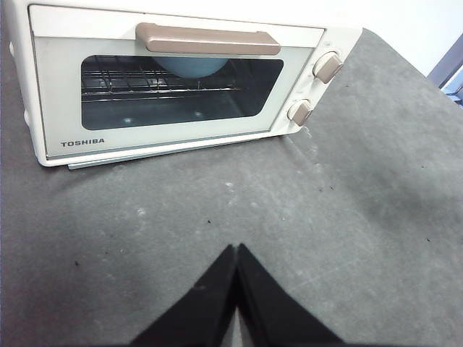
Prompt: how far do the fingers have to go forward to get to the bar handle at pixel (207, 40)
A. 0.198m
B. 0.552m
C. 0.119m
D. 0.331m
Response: A

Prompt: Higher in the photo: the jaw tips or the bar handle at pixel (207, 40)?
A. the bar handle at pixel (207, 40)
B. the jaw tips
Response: A

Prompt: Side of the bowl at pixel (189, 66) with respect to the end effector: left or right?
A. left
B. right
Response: A

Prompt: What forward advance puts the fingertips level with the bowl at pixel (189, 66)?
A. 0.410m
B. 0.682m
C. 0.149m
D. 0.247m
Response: D

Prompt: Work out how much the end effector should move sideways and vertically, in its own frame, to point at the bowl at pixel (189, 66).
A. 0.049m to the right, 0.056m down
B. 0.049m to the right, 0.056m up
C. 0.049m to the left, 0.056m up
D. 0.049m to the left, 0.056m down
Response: C

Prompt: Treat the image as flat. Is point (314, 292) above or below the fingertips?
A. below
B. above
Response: A

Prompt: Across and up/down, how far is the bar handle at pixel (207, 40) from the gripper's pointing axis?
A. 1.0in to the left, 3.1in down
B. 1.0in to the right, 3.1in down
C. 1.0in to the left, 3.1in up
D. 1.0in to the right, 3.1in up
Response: C

